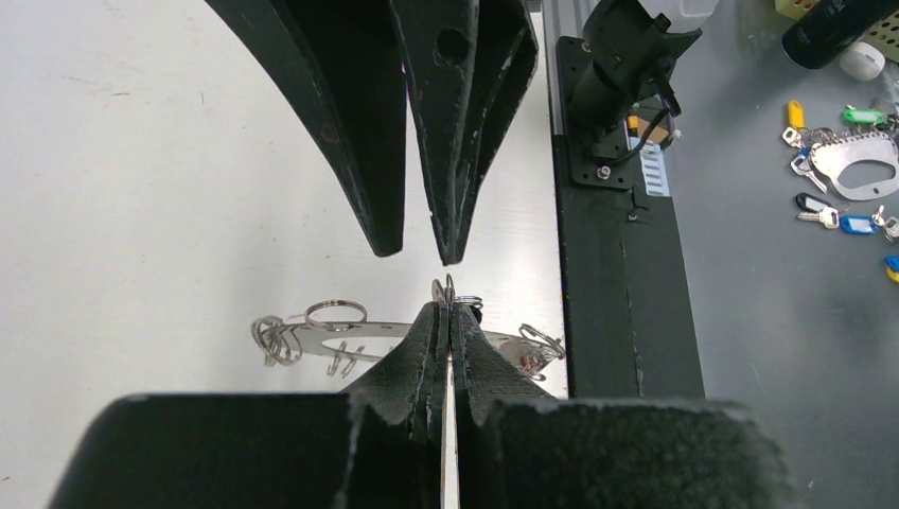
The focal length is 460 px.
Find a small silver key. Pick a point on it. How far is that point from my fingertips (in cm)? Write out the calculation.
Where the fingertips would meet: pixel (449, 315), depth ≈ 14.9 cm
Small silver key: pixel (800, 164), depth ≈ 54.5 cm
Ahead = object depth - fingertip depth = 54.5 - 14.9 = 39.6 cm
Right of the fingertips ≈ 41.6 cm
Down from the fingertips ≈ -13.0 cm
Total distance = √(ahead² + right² + down²) = √(39.6² + 41.6² + (-13.0)²) = 58.9 cm
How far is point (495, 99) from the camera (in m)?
0.153
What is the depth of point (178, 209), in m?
0.387
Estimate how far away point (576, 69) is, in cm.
52.2
